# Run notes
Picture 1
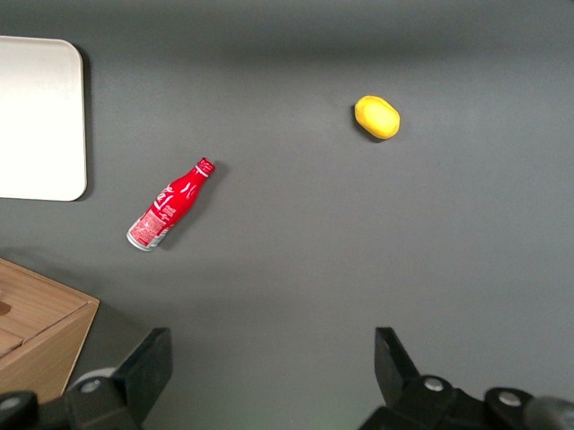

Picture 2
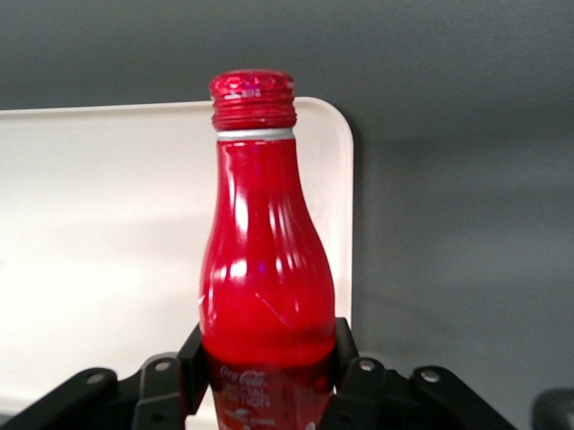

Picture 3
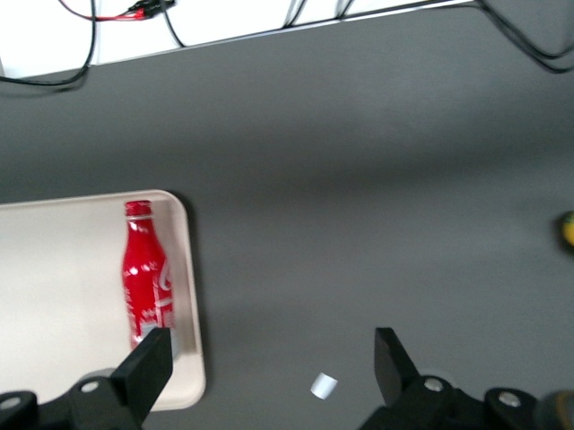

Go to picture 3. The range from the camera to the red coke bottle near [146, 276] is 38.9 cm.
